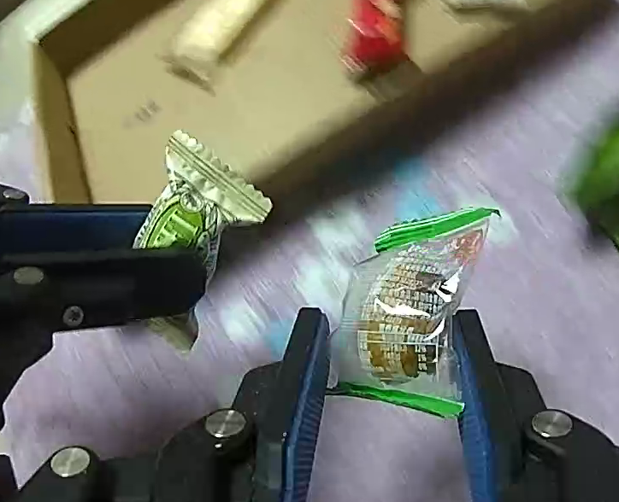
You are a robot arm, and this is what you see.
camera range to pixel (57,191): 23.0 cm
pixel (295,236) observed depth: 21.7 cm
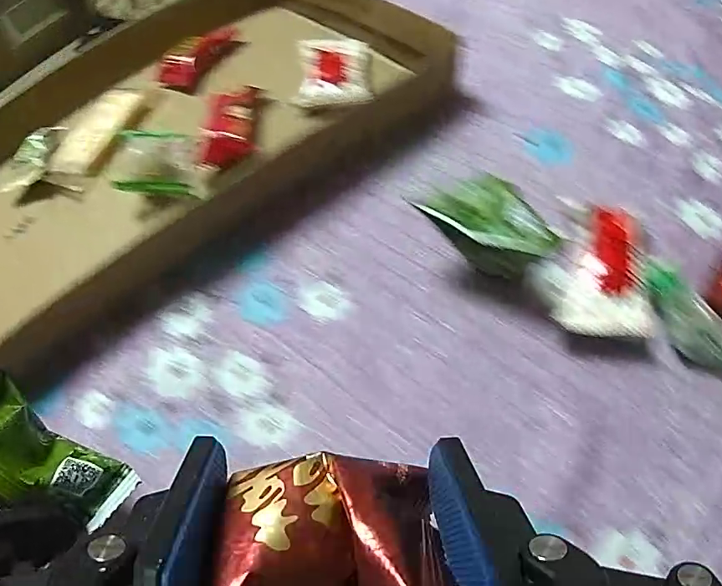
camera range to pixel (94,425): 17.9 cm
pixel (682,28) observed depth: 30.8 cm
